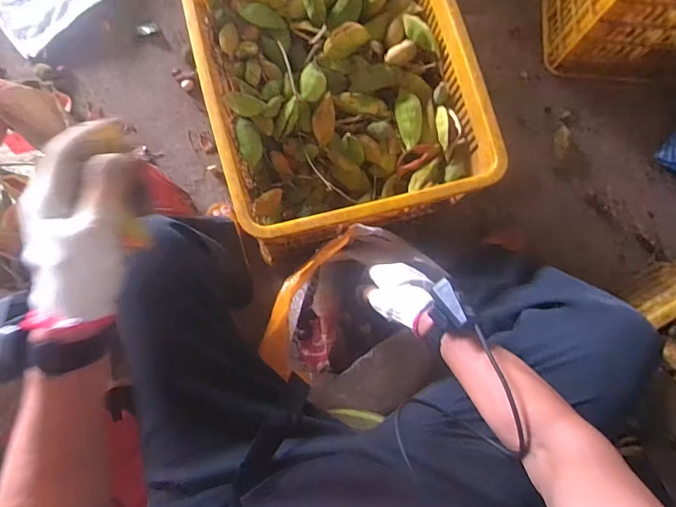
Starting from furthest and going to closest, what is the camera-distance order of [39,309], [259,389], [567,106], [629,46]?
[567,106]
[629,46]
[259,389]
[39,309]

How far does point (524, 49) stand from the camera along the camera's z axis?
3.749 feet

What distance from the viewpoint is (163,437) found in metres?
0.47

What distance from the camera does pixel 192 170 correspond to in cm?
99.7

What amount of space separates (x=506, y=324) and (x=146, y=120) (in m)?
0.92

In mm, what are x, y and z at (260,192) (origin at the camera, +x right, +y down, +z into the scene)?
(-148, -116, 808)

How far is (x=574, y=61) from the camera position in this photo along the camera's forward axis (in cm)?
106.7

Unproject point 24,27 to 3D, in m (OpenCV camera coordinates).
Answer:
(-0.814, -0.586, 1.051)

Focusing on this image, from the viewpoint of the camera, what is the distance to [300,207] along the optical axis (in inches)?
31.84

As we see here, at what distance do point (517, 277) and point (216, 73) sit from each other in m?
0.62

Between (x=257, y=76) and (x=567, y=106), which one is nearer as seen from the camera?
(x=257, y=76)

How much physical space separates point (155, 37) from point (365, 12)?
0.57 m

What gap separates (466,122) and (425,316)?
38.0 centimetres

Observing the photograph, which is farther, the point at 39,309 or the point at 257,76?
the point at 257,76

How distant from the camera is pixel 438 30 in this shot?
78.4cm

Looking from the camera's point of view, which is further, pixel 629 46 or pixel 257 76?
pixel 629 46

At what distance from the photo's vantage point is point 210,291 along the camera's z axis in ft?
1.70

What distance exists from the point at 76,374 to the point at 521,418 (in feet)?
1.39

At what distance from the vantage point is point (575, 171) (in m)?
1.05

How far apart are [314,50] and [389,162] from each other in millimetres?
247

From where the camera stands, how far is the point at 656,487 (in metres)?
0.62

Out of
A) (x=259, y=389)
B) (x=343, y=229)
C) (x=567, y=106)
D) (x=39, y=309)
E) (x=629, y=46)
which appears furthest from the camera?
(x=567, y=106)

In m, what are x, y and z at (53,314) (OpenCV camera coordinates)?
(-0.211, 0.045, 0.301)
